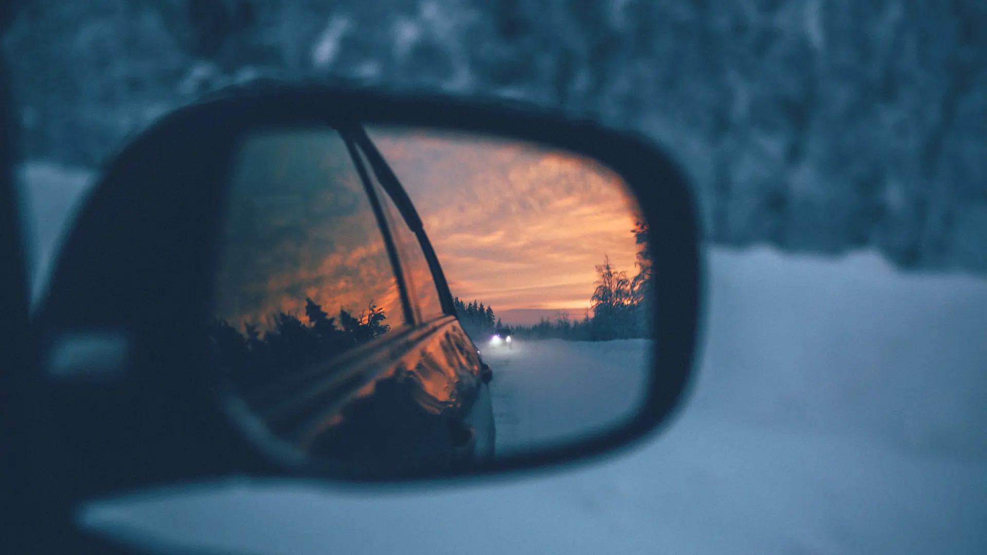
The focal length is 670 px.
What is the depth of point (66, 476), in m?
0.23
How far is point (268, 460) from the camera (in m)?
0.24
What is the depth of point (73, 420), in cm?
21.7
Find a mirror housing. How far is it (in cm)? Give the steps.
Pixel: (172, 264)
Opposite edges: (38, 334), (695, 205)
Size in pixels = sqrt((695 - 38)^2 + (334 - 205)^2) = 670 px
True size: about 24.0 cm
Distance from the camera = focal length * true size / size in pixels = 670 * 24.0 / 670 = 24.0 cm
